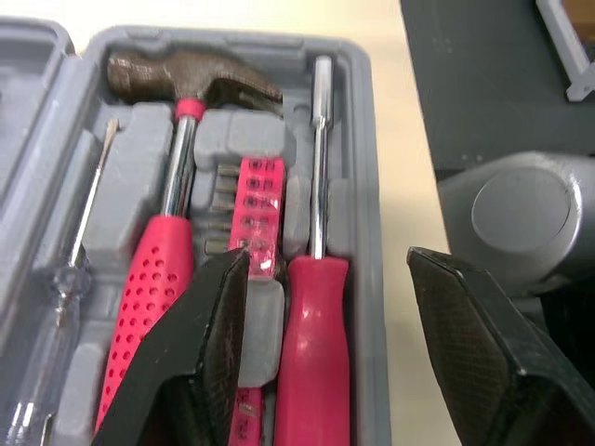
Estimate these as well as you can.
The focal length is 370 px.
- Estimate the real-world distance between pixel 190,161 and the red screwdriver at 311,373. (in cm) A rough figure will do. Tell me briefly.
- My estimate is 9 centimetres.
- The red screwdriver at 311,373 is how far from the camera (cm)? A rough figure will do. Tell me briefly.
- 10 centimetres.
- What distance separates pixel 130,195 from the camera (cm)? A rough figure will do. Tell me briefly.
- It's roughly 13 centimetres from the lens.
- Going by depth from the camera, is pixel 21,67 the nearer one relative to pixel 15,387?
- No.
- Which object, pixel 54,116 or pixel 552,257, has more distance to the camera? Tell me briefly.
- Pixel 552,257 sits farther back.
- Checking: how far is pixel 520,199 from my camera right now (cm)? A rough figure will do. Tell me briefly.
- About 22 centimetres.
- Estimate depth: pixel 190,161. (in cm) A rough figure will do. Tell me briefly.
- That's 14 centimetres.
